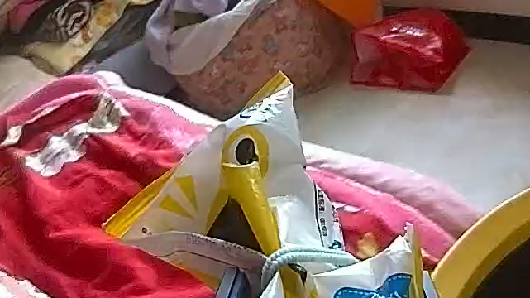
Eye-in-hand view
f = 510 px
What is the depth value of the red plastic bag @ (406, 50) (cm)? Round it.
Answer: Depth: 144 centimetres.
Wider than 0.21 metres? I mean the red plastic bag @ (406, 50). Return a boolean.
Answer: True
